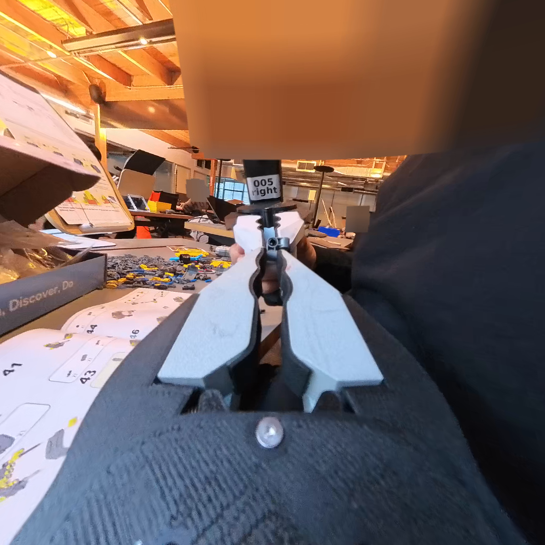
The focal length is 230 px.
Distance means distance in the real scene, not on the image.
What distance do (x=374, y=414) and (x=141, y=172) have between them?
2478 millimetres

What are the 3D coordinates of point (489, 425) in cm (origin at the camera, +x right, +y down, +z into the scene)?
(9.1, 6.5, 9.7)

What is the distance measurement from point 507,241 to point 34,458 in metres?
0.28

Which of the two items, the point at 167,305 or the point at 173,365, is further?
the point at 167,305

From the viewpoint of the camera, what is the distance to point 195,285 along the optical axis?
1.584 ft

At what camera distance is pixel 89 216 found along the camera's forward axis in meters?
0.59

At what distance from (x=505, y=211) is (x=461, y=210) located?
0.078 ft

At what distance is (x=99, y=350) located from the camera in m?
0.20

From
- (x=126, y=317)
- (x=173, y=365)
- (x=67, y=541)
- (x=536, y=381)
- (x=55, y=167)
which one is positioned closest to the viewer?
(x=67, y=541)

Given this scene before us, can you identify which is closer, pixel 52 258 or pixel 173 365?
pixel 173 365

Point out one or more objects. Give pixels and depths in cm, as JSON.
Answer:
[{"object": "dark cardboard box", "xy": [53, 291], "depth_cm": 29.0}, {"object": "round cross-holed eye", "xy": [272, 242], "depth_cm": 15.4}]

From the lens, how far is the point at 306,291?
0.10 meters

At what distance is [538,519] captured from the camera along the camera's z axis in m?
0.09

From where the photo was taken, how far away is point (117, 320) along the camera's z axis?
0.27 metres

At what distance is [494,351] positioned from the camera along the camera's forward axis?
0.10 m

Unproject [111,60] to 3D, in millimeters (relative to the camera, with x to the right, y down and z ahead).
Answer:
(-3183, -4196, 4534)

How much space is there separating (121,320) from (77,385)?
0.11m

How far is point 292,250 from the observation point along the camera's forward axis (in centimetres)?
18.4
